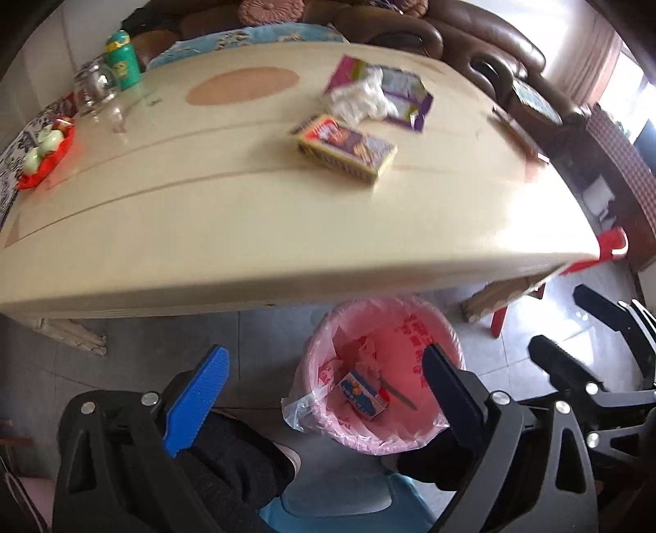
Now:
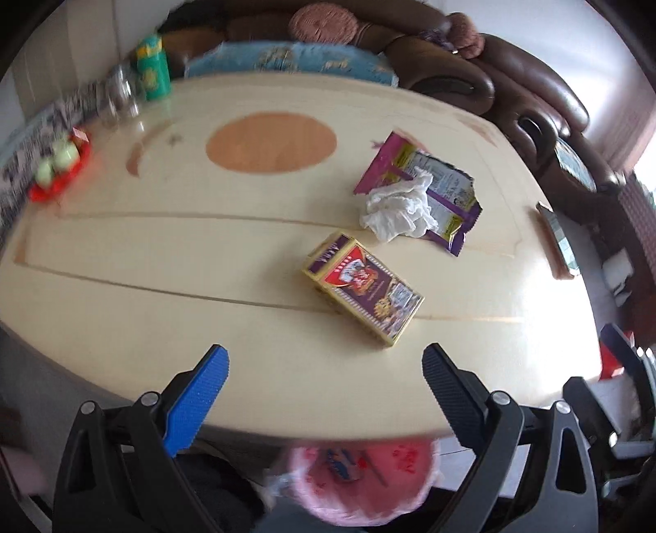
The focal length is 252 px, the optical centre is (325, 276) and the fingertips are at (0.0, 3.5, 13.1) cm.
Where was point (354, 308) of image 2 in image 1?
[336, 151]
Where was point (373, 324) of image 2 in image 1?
[355, 161]
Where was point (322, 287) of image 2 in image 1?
[304, 143]
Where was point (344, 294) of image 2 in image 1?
[325, 144]
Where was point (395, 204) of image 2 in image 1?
[355, 94]
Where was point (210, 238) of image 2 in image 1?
[201, 143]
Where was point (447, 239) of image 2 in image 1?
[409, 120]
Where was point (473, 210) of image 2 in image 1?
[426, 99]
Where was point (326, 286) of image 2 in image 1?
[308, 140]
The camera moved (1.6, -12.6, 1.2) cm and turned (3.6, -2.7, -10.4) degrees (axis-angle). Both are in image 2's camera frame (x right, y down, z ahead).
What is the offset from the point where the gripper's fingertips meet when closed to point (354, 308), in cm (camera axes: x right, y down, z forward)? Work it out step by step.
Match in image 1: (336, 151)
Lens distortion: too large to triangulate
Estimated depth ~ 21.1 cm
Right of the camera = (x - centre x) * depth / focal length = (354 - 325) * 21.1 / 252 = 2.4 cm
Down from the camera = (y - centre y) * depth / focal length = (308 - 276) * 21.1 / 252 = 2.7 cm
Offset = (right, down, depth) - fingertips = (2.4, 2.7, 21.1) - (0.0, 3.5, 13.1) = (2.4, -0.8, 8.0) cm
Between the fingers? no
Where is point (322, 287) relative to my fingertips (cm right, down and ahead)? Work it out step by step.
Match in image 1: (304, 143)
Lens distortion: too large to triangulate
Estimated depth ~ 21.8 cm
Right of the camera = (x - centre x) * depth / focal length = (322 - 325) * 21.8 / 252 = -0.3 cm
Down from the camera = (y - centre y) * depth / focal length = (287 - 276) * 21.8 / 252 = 1.0 cm
Offset = (right, down, depth) - fingertips = (-0.3, 1.0, 21.8) - (0.0, 3.5, 13.1) = (-0.3, -2.5, 8.7) cm
Between the fingers? no
